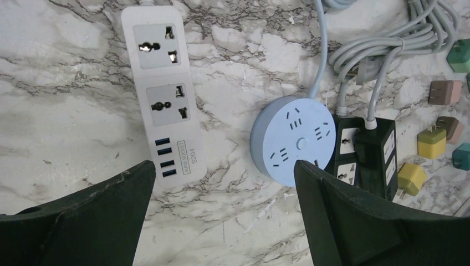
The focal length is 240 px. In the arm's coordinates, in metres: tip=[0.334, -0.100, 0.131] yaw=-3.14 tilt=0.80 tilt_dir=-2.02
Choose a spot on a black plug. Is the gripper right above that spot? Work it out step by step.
Black plug: pixel (374, 141)
Spot straight below the gripper: (191, 141)
Error right in the picture ≈ 0.219 m
Error up in the picture ≈ -0.012 m
Picture right, in the arm's axes = (cos(yaw), sin(yaw)) = (cos(-3.14), sin(-3.14)) = (-1.000, -0.002)
Picture up, in the arm's axes = (-sin(yaw), cos(yaw)) = (0.002, -1.000)
Move = error right * picture right + error up * picture up = 0.219 * (-1.000, -0.002) + (-0.012) * (0.002, -1.000) = (-0.219, 0.012) m
New position = tip + move = (0.334, -0.100) + (-0.219, 0.012) = (0.115, -0.088) m
Length of the move = sqrt((-0.219)^2 + 0.012^2) = 0.219 m
Lined up (within 0.02 m)? 0.219 >= 0.02, so no
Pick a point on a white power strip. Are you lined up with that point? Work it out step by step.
White power strip: pixel (152, 23)
Spot straight below the gripper: (191, 141)
Error right in the picture ≈ -0.030 m
Error up in the picture ≈ 0.100 m
Picture right, in the arm's axes = (cos(yaw), sin(yaw)) = (cos(-3.14), sin(-3.14)) = (-1.000, -0.002)
Picture up, in the arm's axes = (-sin(yaw), cos(yaw)) = (0.002, -1.000)
Move = error right * picture right + error up * picture up = -0.030 * (-1.000, -0.002) + 0.100 * (0.002, -1.000) = (0.030, -0.100) m
New position = tip + move = (0.334, -0.100) + (0.030, -0.100) = (0.364, -0.200) m
Length of the move = sqrt(0.030^2 + (-0.100)^2) = 0.104 m
Lined up (within 0.02 m)? 0.104 >= 0.02, so no
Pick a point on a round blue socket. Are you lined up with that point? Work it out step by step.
Round blue socket: pixel (292, 131)
Spot straight below the gripper: (191, 141)
Error right in the picture ≈ 0.119 m
Error up in the picture ≈ 0.002 m
Picture right, in the arm's axes = (cos(yaw), sin(yaw)) = (cos(-3.14), sin(-3.14)) = (-1.000, -0.002)
Picture up, in the arm's axes = (-sin(yaw), cos(yaw)) = (0.002, -1.000)
Move = error right * picture right + error up * picture up = 0.119 * (-1.000, -0.002) + 0.002 * (0.002, -1.000) = (-0.119, -0.002) m
New position = tip + move = (0.334, -0.100) + (-0.119, -0.002) = (0.215, -0.102) m
Length of the move = sqrt((-0.119)^2 + (-0.002)^2) = 0.119 m
Lined up (within 0.02 m)? 0.119 >= 0.02, so no
